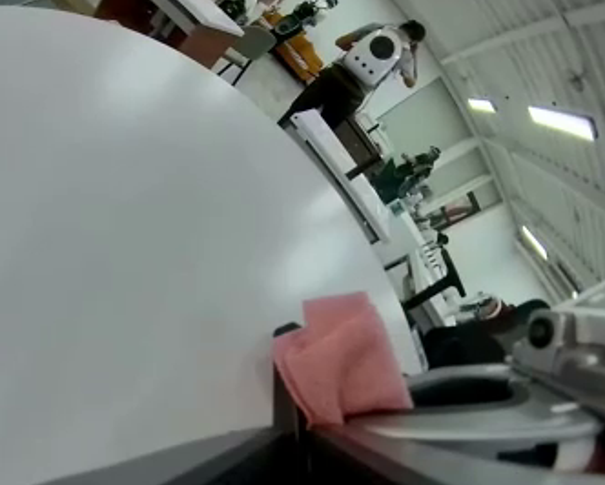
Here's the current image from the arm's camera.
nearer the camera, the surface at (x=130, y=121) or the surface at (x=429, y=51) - The surface at (x=130, y=121)
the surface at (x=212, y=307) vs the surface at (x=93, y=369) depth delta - 1.9 inches
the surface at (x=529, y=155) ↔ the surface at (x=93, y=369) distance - 218.1 inches
